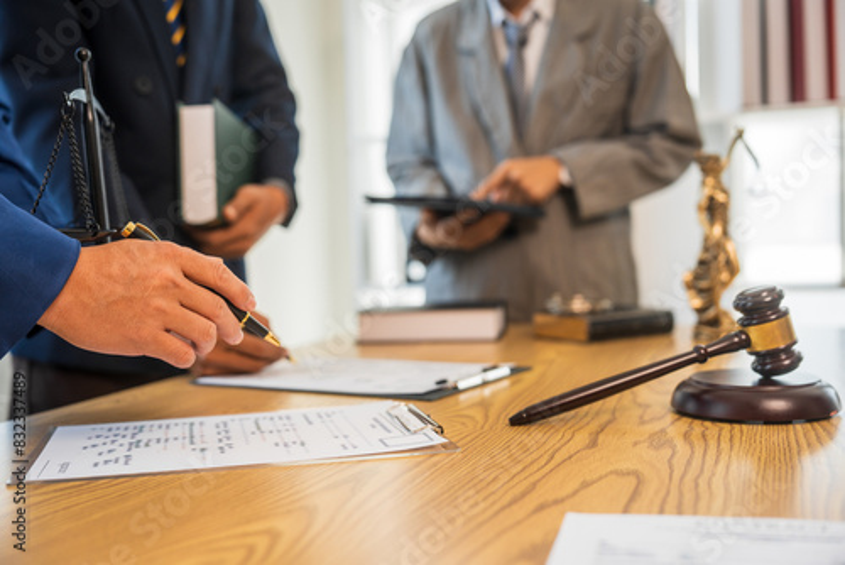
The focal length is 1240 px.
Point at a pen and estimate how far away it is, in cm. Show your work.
Pixel: (235, 310)
Edge pixels: (127, 224), (281, 345)
Span in the image = √((281 − 127)² + (345 − 224)²) = 196 px
Actual span ≈ 15.2 cm
Depth = focal length × actual span / span in the image = 1240 × 15.2 / 196 = 96.2 cm
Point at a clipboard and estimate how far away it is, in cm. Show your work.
Pixel: (235, 442)
Edge pixels: (29, 455), (441, 428)
Span in the image = √((441 − 29)² + (455 − 428)²) = 413 px
Actual span ≈ 31.3 cm
Depth = focal length × actual span / span in the image = 1240 × 31.3 / 413 = 94.0 cm
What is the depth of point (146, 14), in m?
1.365
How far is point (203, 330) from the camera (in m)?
0.937
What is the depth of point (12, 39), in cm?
126.0
